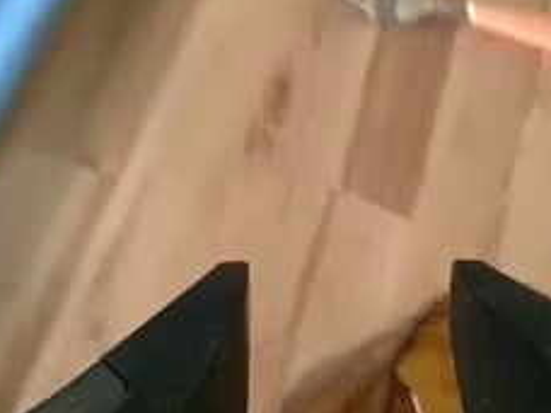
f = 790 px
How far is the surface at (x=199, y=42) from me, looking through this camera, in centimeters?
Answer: 36.3 cm
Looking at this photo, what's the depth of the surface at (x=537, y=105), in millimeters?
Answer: 430 mm
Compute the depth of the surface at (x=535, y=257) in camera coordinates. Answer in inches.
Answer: 15.7 in
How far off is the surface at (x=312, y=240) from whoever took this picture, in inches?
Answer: 14.0 in
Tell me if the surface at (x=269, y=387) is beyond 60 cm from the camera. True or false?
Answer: false
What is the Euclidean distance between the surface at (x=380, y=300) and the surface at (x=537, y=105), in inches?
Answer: 6.1 in
